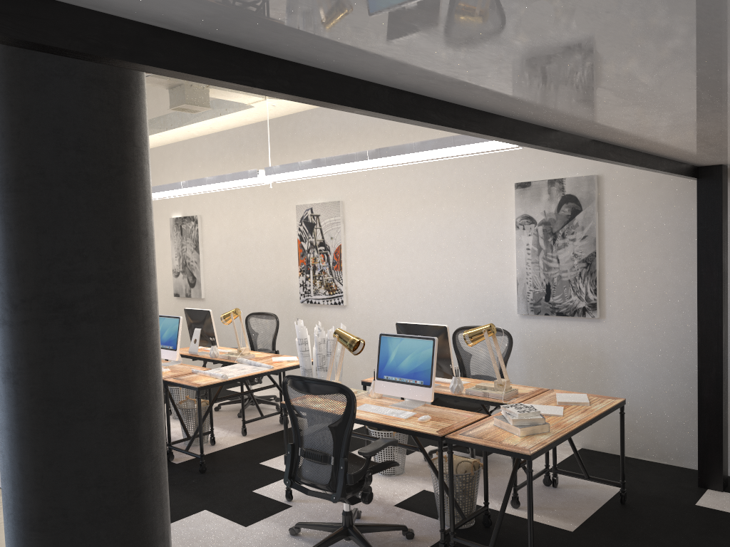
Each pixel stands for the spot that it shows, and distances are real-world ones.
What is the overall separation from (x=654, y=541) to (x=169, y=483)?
347 centimetres

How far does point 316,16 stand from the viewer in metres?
1.27

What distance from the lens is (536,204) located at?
5.54 m

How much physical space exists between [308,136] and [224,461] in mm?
3865

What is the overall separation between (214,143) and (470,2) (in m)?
7.87

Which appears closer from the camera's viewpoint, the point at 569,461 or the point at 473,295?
the point at 569,461

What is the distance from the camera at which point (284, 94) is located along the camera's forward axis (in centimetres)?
156

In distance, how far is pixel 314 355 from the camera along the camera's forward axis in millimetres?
5835

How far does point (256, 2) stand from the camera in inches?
46.6

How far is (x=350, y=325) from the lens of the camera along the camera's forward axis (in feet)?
23.6

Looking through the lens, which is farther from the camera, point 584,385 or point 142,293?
point 584,385

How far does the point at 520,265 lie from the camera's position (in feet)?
18.6

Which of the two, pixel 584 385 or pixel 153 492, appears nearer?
pixel 153 492

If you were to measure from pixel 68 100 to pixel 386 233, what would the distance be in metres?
4.97

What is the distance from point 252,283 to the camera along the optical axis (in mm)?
8321

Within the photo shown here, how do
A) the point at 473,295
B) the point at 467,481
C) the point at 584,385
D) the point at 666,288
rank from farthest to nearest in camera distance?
the point at 473,295 → the point at 584,385 → the point at 666,288 → the point at 467,481

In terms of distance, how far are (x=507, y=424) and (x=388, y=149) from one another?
2095mm

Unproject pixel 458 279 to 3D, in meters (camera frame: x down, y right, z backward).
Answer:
(-0.04, 0.91, -6.19)

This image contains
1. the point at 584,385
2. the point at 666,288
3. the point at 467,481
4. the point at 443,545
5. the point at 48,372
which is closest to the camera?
the point at 48,372

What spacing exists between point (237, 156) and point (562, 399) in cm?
566

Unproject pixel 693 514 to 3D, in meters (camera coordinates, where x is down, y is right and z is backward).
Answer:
(1.50, 2.13, -4.09)

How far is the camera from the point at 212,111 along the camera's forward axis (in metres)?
6.12

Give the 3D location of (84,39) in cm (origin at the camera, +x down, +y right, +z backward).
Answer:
(-46, -52, -118)
